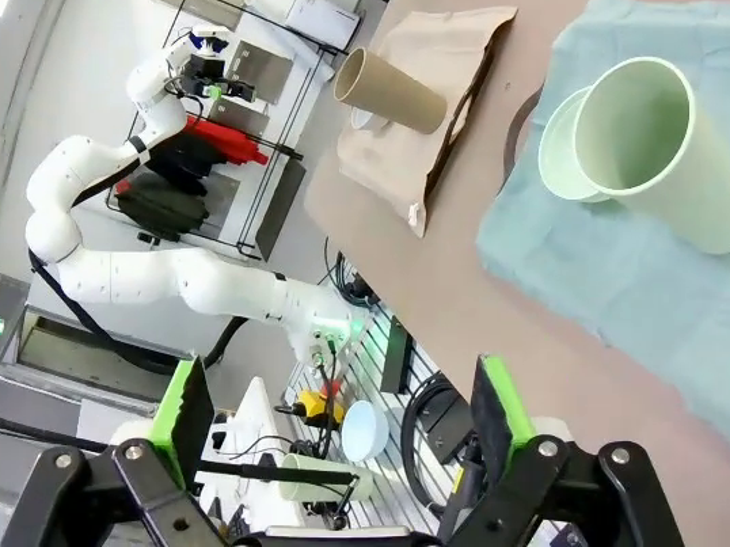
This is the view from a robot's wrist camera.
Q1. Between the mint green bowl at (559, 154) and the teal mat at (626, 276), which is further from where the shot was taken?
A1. The mint green bowl

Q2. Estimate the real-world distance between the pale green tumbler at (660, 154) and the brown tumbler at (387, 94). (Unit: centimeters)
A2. Approximately 43.9 cm

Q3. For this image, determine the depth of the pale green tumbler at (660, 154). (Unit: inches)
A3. Approximately 11.9 in

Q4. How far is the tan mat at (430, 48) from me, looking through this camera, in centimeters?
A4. Approximately 79.9 cm

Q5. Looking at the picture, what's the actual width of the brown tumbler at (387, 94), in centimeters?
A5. Approximately 7.3 cm

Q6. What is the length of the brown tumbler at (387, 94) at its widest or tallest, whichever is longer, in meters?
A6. Approximately 0.171 m

